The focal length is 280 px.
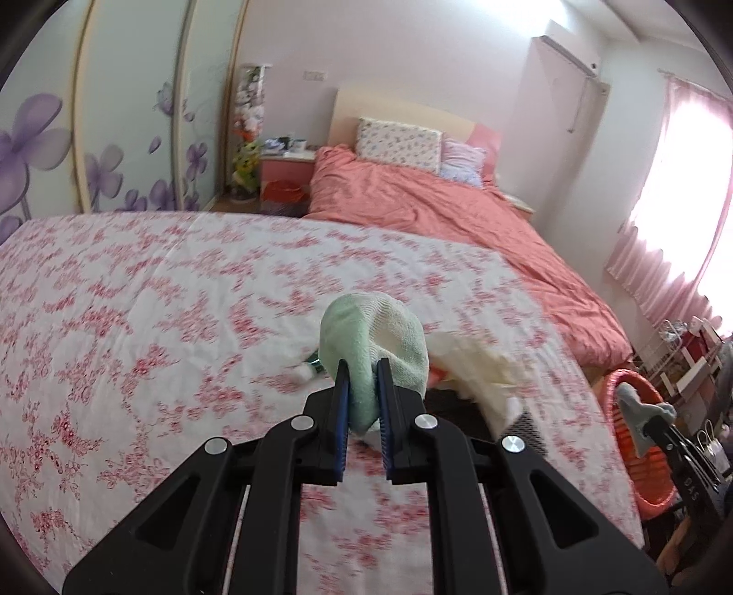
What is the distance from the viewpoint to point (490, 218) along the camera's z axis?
5.141 feet

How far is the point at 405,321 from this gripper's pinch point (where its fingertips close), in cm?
3.1

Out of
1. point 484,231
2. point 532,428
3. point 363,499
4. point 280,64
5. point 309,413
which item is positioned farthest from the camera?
point 280,64

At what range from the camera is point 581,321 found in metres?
0.87

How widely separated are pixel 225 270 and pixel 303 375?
0.584 feet

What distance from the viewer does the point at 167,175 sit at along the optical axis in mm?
1218

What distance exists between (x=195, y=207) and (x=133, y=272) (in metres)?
1.80

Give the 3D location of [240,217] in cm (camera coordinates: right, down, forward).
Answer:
(-20.4, -13.3, 41.5)

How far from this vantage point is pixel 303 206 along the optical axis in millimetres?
1915

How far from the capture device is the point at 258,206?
2.04 metres

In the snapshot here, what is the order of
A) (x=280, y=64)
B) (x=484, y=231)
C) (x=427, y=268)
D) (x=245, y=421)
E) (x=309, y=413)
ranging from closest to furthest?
(x=309, y=413), (x=245, y=421), (x=427, y=268), (x=484, y=231), (x=280, y=64)

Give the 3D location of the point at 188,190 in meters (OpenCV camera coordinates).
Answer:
(-1.173, -0.717, 1.506)

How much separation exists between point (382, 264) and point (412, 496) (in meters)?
0.29

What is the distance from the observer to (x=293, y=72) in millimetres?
1649

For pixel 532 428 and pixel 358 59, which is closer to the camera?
pixel 532 428

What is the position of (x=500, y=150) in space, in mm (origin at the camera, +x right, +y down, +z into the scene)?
(1303, -1431, 2238)

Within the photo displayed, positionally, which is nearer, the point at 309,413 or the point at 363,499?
the point at 309,413

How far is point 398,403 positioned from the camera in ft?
0.29

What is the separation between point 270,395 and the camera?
20.5 centimetres

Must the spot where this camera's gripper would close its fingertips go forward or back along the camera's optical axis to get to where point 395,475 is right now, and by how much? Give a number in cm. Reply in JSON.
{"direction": "back", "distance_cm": 6.8}

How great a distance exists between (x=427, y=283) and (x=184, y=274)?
30.9 centimetres

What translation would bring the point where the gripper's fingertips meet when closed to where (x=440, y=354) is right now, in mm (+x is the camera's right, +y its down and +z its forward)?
(61, 10, 91)

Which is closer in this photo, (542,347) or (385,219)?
(542,347)

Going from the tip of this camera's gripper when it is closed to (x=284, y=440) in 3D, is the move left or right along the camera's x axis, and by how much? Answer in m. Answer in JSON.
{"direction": "left", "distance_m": 0.021}

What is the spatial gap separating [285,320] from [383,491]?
180 mm

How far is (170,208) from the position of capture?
4.411 ft

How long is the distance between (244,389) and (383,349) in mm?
143
